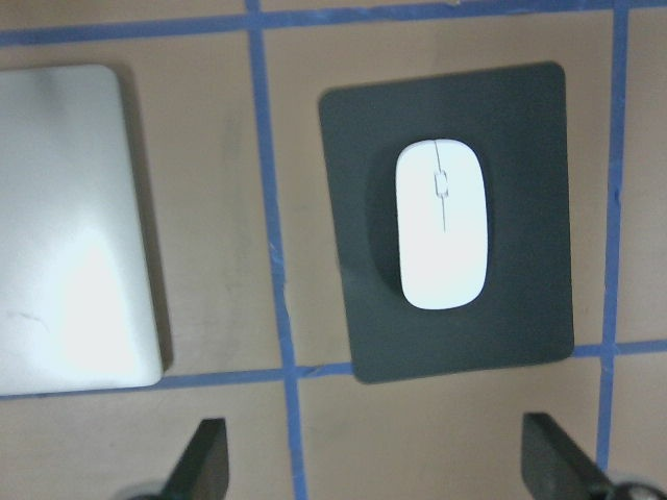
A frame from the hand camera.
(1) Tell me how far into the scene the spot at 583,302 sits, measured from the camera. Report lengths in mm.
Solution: 350 mm
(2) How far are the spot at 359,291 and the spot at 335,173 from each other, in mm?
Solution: 84 mm
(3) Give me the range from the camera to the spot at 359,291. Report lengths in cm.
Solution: 34.3 cm
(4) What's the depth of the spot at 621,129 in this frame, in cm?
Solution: 32.7 cm
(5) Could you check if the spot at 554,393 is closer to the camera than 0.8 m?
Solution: Yep
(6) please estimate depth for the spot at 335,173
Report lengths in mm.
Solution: 326 mm
